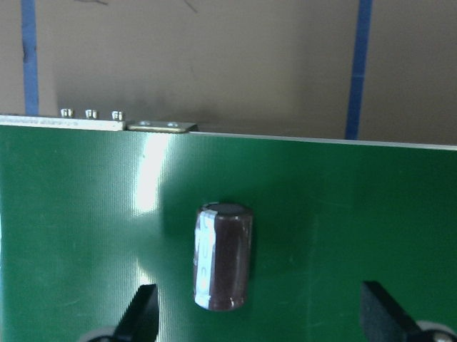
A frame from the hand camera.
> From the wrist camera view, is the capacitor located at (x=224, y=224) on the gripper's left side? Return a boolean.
true
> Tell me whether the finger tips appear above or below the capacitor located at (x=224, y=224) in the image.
below
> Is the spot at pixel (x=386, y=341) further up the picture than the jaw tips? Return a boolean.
false
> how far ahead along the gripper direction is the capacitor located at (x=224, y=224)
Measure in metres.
about 0.022 metres
